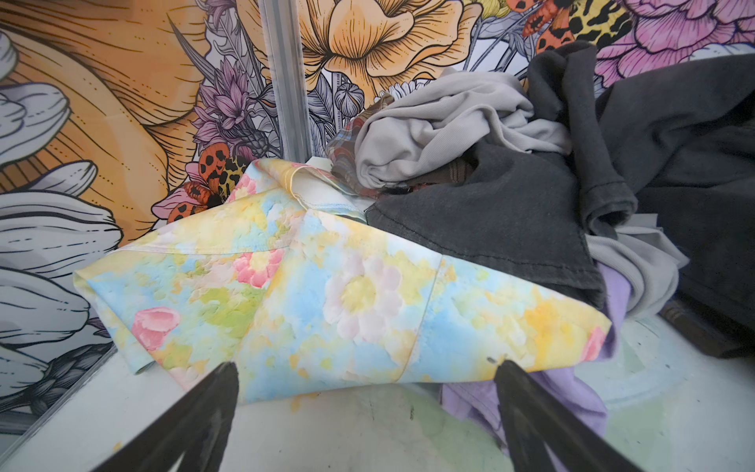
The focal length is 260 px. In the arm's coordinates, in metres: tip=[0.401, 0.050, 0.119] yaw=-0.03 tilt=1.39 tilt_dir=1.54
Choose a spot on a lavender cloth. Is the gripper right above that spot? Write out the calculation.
Lavender cloth: pixel (468, 400)
Where the gripper would land: (363, 471)
Gap right in the picture ≈ 0.062 m
Gap up in the picture ≈ 0.023 m
Picture right, in the arm's axes = (cos(yaw), sin(yaw)) = (cos(-0.03), sin(-0.03)) = (1.000, -0.030)
Picture up, in the arm's axes = (-sin(yaw), cos(yaw)) = (0.030, 1.000)
Move = gap right × picture right + gap up × picture up = 0.062 × (1.000, -0.030) + 0.023 × (0.030, 1.000) = (0.063, 0.021) m
Target = tip + move = (0.401, 0.050) + (0.063, 0.021) = (0.464, 0.071) m
Length of the move = √(0.063² + 0.021²) = 0.066 m
Lined up (within 0.02 m)? 0.066 ≥ 0.02, so no
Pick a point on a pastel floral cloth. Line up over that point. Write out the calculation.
Pastel floral cloth: pixel (410, 307)
Where the gripper would land: (363, 471)
Gap right in the picture ≈ 0.025 m
Gap up in the picture ≈ 0.049 m
Picture right, in the arm's axes = (cos(yaw), sin(yaw)) = (cos(-0.03), sin(-0.03)) = (1.000, -0.030)
Picture up, in the arm's axes = (-sin(yaw), cos(yaw)) = (0.030, 1.000)
Move = gap right × picture right + gap up × picture up = 0.025 × (1.000, -0.030) + 0.049 × (0.030, 1.000) = (0.026, 0.048) m
Target = tip + move = (0.401, 0.050) + (0.026, 0.048) = (0.427, 0.098) m
Length of the move = √(0.026² + 0.048²) = 0.055 m
Already lined up (within 0.02 m)? 0.055 ≥ 0.02, so no
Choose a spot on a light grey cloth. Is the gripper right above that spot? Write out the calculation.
Light grey cloth: pixel (468, 107)
Where the gripper would land: (363, 471)
Gap right in the picture ≈ 0.082 m
Gap up in the picture ≈ 0.182 m
Picture right, in the arm's axes = (cos(yaw), sin(yaw)) = (cos(-0.03), sin(-0.03)) = (1.000, -0.030)
Picture up, in the arm's axes = (-sin(yaw), cos(yaw)) = (0.030, 1.000)
Move = gap right × picture right + gap up × picture up = 0.082 × (1.000, -0.030) + 0.182 × (0.030, 1.000) = (0.087, 0.180) m
Target = tip + move = (0.401, 0.050) + (0.087, 0.180) = (0.488, 0.230) m
Length of the move = √(0.087² + 0.180²) = 0.200 m
Lined up (within 0.02 m)? 0.200 ≥ 0.02, so no
